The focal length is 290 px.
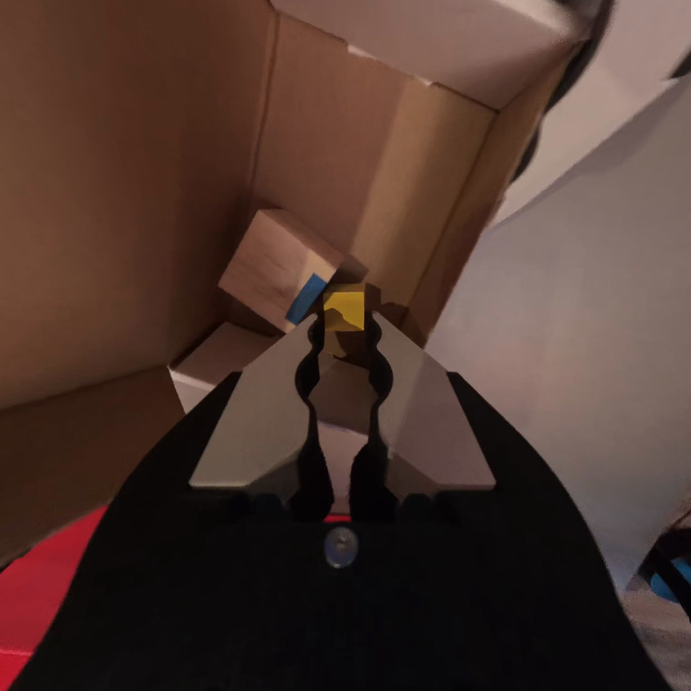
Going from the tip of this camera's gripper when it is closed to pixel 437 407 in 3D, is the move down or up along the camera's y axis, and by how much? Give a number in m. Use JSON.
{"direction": "down", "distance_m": 0.032}

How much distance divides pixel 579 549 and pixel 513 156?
10.6cm

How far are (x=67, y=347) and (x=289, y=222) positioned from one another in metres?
0.093

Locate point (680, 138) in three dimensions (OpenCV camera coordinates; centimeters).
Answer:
(14.3, -8.9, 12.4)

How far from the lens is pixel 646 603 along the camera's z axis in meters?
1.286

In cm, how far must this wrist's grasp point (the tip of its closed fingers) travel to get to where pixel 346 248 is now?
3.8

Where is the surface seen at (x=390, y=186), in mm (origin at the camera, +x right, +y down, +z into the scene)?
(22, -78, 142)

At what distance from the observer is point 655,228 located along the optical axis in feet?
0.456

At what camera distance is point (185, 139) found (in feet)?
0.325

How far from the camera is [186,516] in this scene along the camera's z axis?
5.8 cm

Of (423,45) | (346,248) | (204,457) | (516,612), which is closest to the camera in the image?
(516,612)

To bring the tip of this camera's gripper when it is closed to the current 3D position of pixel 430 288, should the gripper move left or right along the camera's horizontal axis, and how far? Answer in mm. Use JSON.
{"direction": "right", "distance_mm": 40}

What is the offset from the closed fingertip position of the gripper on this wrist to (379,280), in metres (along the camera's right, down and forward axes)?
(0.019, -0.022, 0.009)

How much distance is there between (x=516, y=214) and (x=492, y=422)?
11.5cm

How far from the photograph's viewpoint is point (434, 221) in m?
0.146

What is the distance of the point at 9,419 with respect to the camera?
0.289ft

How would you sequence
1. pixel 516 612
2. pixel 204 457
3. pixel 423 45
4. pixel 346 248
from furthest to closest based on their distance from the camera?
1. pixel 346 248
2. pixel 423 45
3. pixel 204 457
4. pixel 516 612

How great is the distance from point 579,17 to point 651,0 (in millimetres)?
16

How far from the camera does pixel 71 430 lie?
0.307 ft

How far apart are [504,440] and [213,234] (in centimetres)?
13.9

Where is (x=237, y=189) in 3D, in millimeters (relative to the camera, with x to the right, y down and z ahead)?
(-51, -74, 137)

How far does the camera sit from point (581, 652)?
3.9 centimetres

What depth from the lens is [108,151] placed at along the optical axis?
0.081m

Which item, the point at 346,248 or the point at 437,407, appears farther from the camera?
the point at 346,248

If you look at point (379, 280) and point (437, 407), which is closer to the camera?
point (437, 407)

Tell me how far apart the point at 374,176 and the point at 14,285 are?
138 millimetres

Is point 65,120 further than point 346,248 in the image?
No
